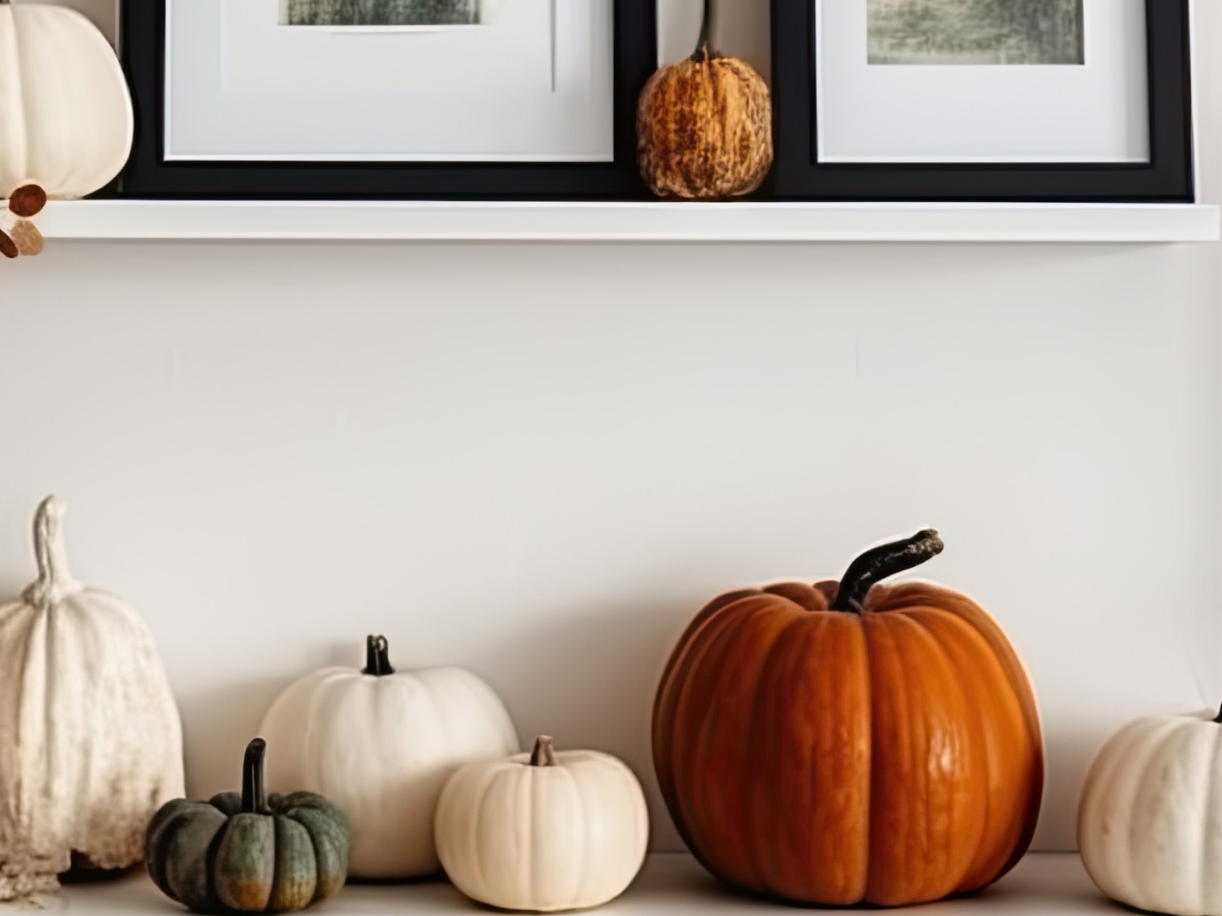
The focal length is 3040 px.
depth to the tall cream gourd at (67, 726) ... 155.6 centimetres
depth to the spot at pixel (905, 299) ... 164.8 centimetres
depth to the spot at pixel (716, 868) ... 154.8 centimetres
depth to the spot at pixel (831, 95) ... 161.7 centimetres
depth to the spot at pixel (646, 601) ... 164.9 centimetres
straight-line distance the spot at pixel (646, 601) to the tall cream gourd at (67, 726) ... 32.2 centimetres
